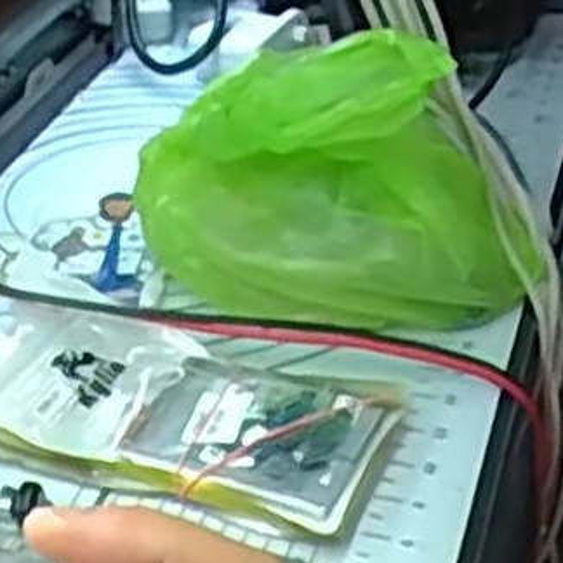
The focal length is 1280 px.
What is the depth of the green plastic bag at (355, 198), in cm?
50.0
